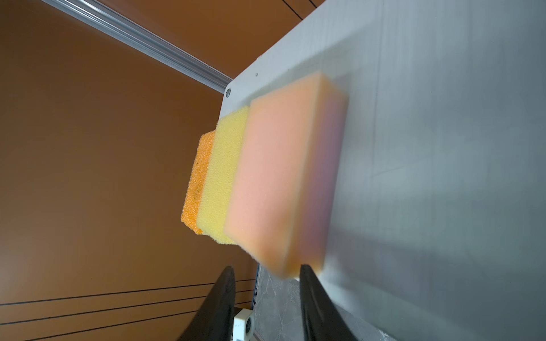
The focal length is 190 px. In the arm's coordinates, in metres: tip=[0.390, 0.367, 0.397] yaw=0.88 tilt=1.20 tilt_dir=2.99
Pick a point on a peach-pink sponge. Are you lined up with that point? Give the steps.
Peach-pink sponge: at (277, 218)
Where the gripper would land, going straight down: (273, 274)
Offset right in the image ≈ 0.005 m
Offset up in the image ≈ 0.026 m
Image right, in the arm's axes = (cos(yaw), sin(yaw)) = (cos(0.88), sin(0.88)) = (0.637, 0.771)
Image up, in the arm's axes = (-sin(yaw), cos(yaw)) = (-0.771, 0.637)
Move = offset right * image right + offset up * image up = 0.005 * (0.637, 0.771) + 0.026 * (-0.771, 0.637) = (-0.017, 0.020) m
Target = tip + move = (0.390, 0.367) + (-0.017, 0.020) = (0.373, 0.387) m
Length of the move = sqrt((-0.017)^2 + 0.020^2) = 0.026 m
Lined up (within 0.02 m)? 0.026 >= 0.02, so no
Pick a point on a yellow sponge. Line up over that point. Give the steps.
Yellow sponge: at (222, 162)
Where the gripper would land, going straight down: (273, 274)
Offset right in the image ≈ -0.070 m
Offset up in the image ≈ 0.088 m
Image right, in the arm's axes = (cos(yaw), sin(yaw)) = (cos(0.88), sin(0.88)) = (0.637, 0.771)
Image up, in the arm's axes = (-sin(yaw), cos(yaw)) = (-0.771, 0.637)
Move = offset right * image right + offset up * image up = -0.070 * (0.637, 0.771) + 0.088 * (-0.771, 0.637) = (-0.112, 0.002) m
Target = tip + move = (0.390, 0.367) + (-0.112, 0.002) = (0.278, 0.369) m
Length of the move = sqrt((-0.112)^2 + 0.002^2) = 0.112 m
Lined up before moving (within 0.02 m)? 0.112 >= 0.02, so no
